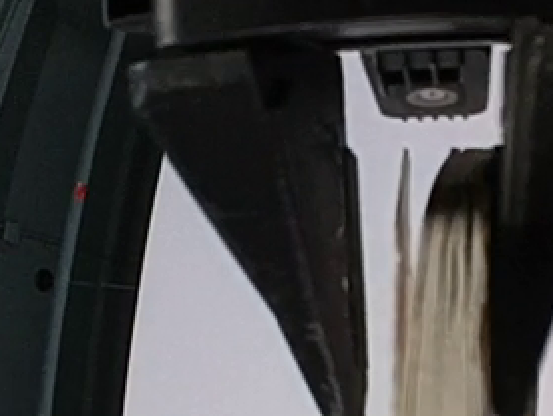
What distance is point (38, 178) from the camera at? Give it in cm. about 301.0 centimeters
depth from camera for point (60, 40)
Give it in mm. about 3078 millimeters
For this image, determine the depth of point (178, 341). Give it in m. about 0.834 meters
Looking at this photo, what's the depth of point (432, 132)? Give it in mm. about 706 millimeters
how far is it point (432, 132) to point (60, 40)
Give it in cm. about 276.1 centimeters
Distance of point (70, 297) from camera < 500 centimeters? yep
